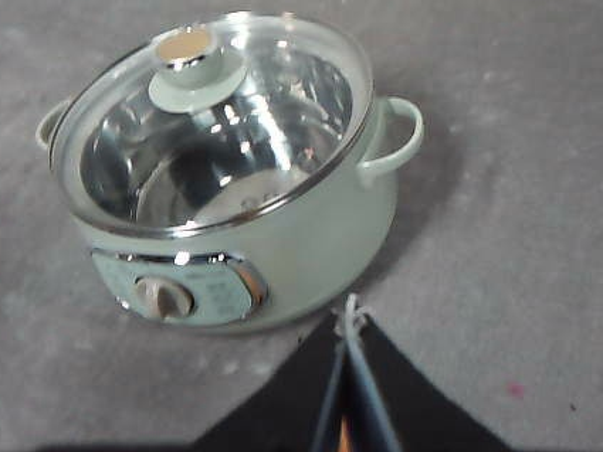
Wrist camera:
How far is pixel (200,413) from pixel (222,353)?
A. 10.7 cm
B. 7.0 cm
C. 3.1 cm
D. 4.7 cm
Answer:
D.
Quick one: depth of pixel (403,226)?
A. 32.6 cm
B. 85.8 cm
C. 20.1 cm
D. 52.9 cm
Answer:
D.
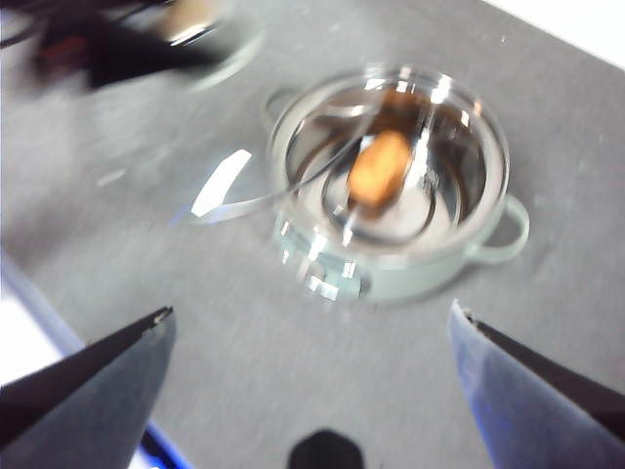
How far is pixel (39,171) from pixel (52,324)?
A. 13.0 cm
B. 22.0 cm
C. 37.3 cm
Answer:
B.
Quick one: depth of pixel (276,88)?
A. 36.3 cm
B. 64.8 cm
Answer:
B.
